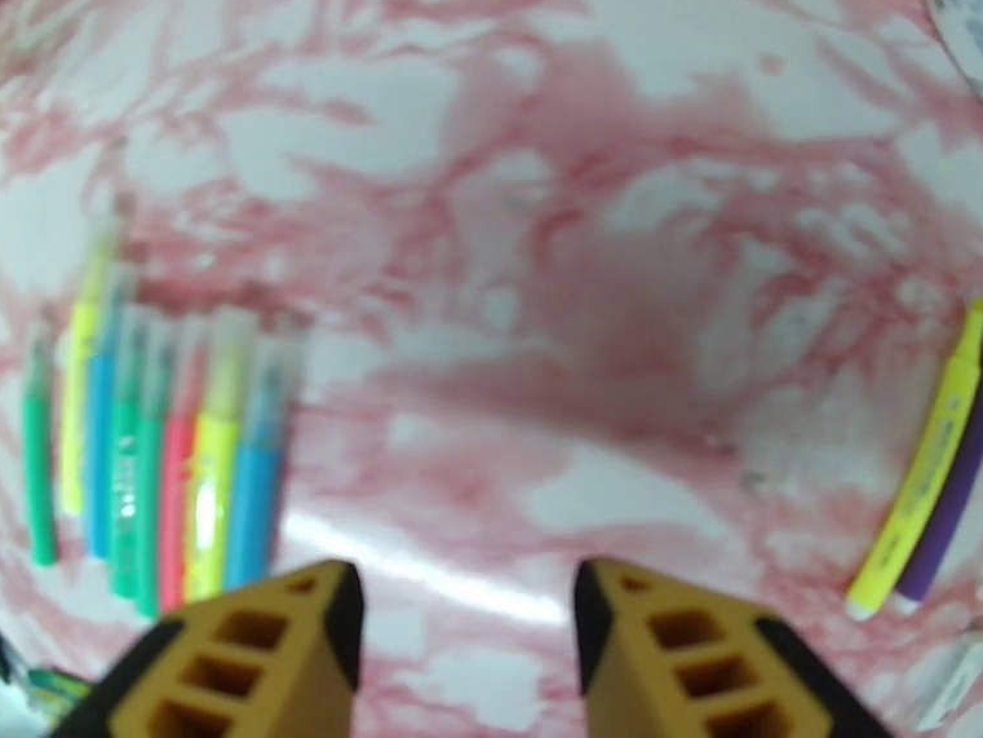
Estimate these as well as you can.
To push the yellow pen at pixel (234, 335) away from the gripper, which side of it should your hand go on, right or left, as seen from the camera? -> right
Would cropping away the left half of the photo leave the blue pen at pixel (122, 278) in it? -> no
